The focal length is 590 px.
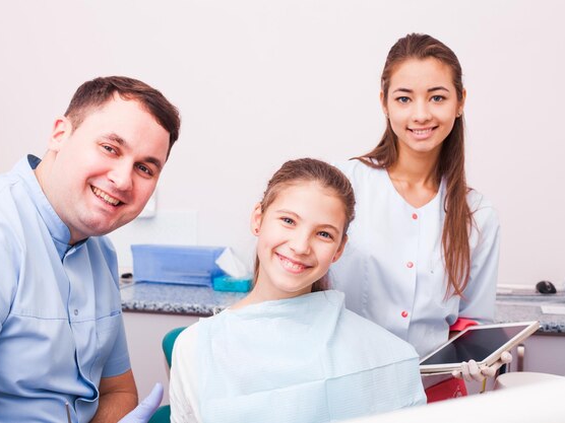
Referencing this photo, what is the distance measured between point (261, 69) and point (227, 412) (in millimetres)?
1688

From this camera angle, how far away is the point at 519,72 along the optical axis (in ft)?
7.40

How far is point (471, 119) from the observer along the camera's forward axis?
228 cm

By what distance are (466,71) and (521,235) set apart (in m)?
0.68

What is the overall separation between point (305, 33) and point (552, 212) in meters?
1.21

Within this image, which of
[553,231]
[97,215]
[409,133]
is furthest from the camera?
[553,231]

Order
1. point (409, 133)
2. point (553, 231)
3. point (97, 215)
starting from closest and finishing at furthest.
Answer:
1. point (97, 215)
2. point (409, 133)
3. point (553, 231)

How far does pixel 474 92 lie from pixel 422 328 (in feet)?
4.05

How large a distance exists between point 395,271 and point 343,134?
1100mm

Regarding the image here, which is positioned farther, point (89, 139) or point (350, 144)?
point (350, 144)

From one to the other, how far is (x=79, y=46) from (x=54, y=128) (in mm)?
1606

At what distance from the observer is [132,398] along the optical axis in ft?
4.42

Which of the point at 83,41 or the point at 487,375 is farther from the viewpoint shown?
the point at 83,41

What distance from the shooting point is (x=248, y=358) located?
3.70ft

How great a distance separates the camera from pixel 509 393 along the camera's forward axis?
8.7 inches

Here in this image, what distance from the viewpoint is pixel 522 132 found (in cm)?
226

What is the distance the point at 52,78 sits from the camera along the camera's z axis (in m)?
2.65

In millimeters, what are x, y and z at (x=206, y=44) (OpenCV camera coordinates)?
(-320, -710, 2486)

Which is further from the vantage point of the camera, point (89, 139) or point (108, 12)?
point (108, 12)

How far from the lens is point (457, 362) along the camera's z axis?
47.9 inches

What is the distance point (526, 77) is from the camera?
225cm

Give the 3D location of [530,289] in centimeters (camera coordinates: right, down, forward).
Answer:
(98, 31, 229)

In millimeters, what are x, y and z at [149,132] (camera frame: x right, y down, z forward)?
(-259, -155, 1148)
